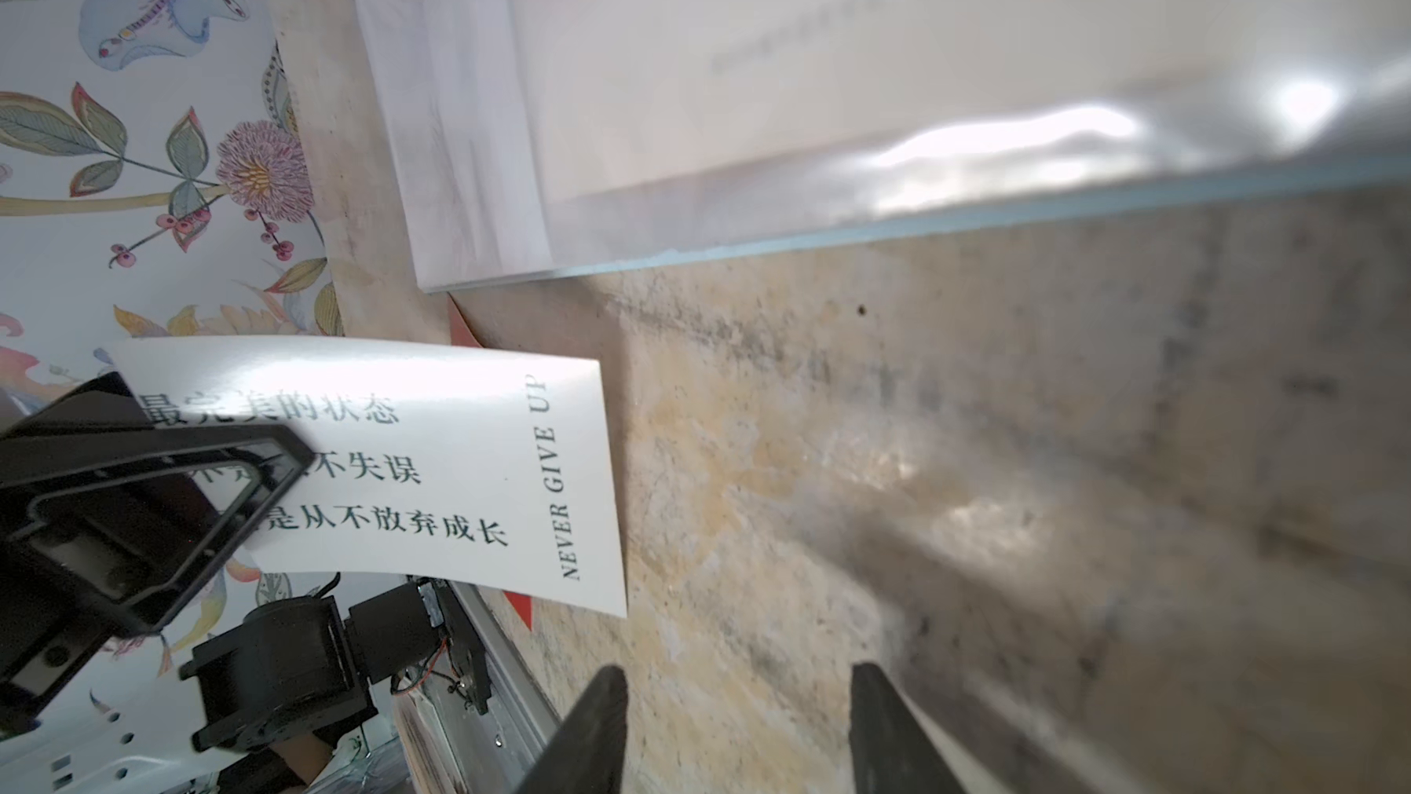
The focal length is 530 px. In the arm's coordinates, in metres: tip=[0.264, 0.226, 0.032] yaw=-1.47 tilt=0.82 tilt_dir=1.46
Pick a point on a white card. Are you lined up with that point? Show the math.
White card: at (457, 476)
Spot straight below the gripper: (821, 637)
Offset right in the image ≈ -0.115 m
Offset up in the image ≈ 0.006 m
Image right, in the arm's axes = (cos(yaw), sin(yaw)) = (cos(-1.47), sin(-1.47)) = (0.101, -0.995)
Image up, in the arm's axes = (-sin(yaw), cos(yaw)) = (0.995, 0.101)
Move = offset right × image right + offset up × image up = -0.115 × (0.101, -0.995) + 0.006 × (0.995, 0.101) = (-0.006, 0.115) m
Target = tip + move = (0.264, 0.226) + (-0.006, 0.115) = (0.258, 0.341) m
Length of the move = √((-0.006)² + 0.115²) = 0.115 m
Lined up (within 0.02 m)? 0.115 ≥ 0.02, so no
